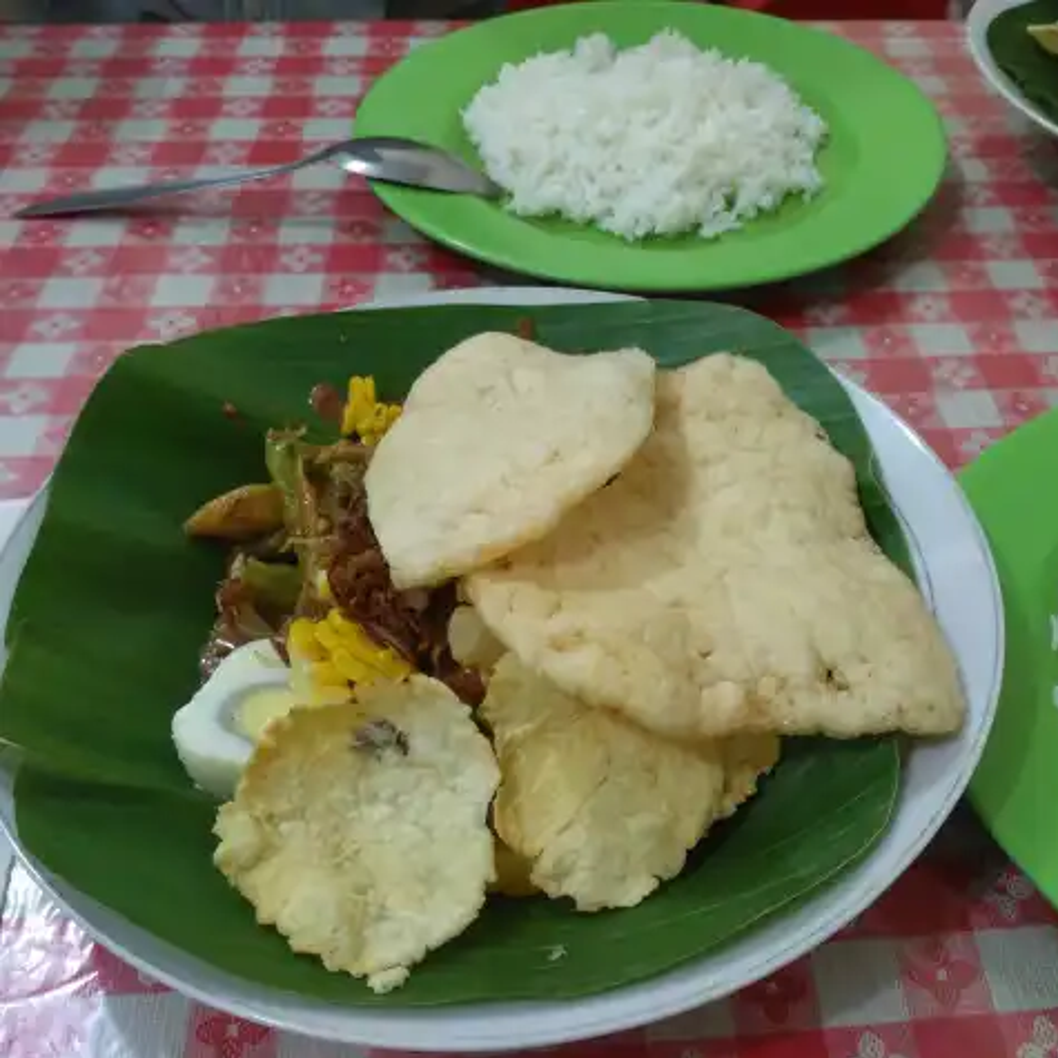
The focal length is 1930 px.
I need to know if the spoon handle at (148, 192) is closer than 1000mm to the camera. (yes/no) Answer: yes
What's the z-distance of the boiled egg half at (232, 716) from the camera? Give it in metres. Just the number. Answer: 0.496
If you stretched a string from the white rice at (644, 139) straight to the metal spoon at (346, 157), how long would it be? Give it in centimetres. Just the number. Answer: 10.6
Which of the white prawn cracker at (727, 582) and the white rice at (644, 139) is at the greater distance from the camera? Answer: white rice
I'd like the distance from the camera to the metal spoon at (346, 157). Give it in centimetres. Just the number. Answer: 67.5
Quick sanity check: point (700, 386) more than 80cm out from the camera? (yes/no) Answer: no
